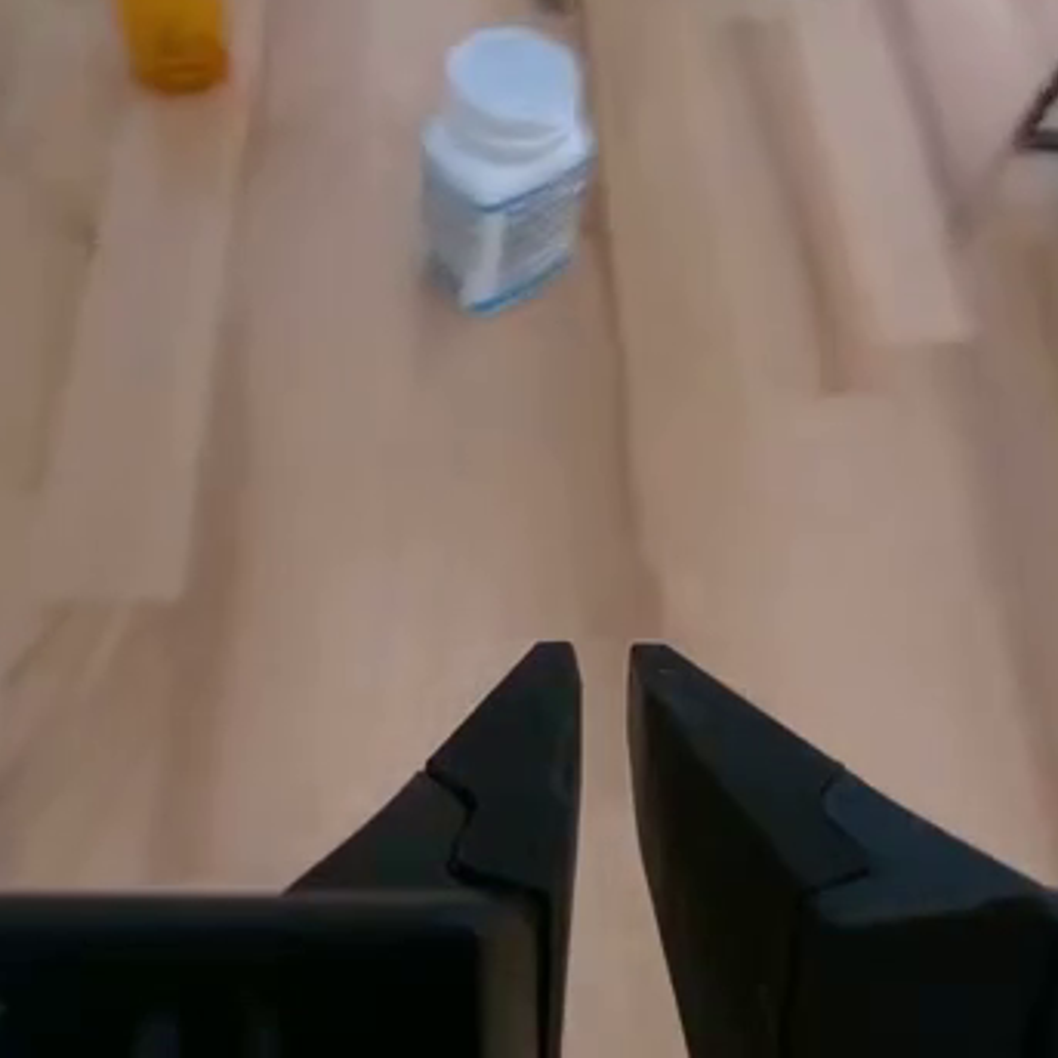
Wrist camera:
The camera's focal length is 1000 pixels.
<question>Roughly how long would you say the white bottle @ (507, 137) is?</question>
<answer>8.7cm.</answer>
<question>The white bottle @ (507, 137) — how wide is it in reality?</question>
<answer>5.1cm.</answer>
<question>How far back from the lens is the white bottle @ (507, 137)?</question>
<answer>28.9cm.</answer>
